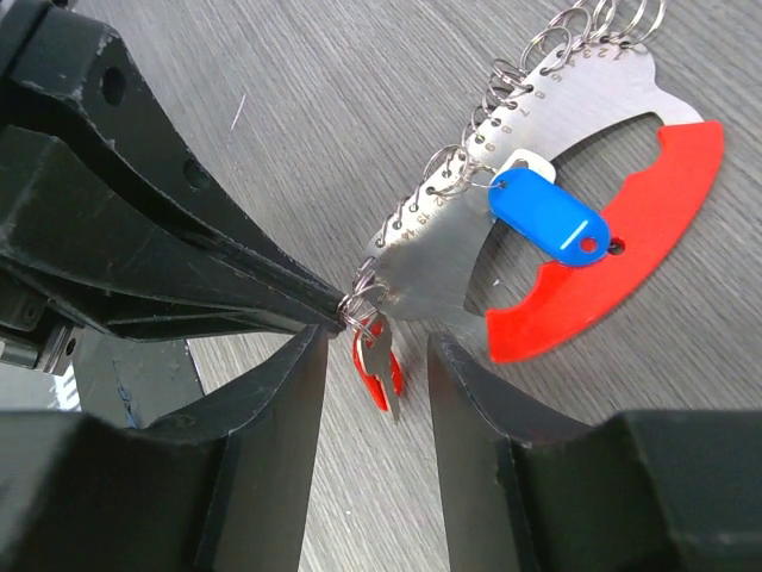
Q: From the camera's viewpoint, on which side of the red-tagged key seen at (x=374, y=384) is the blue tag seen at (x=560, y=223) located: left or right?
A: Right
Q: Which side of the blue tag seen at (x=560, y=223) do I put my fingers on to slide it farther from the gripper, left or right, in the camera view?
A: Left
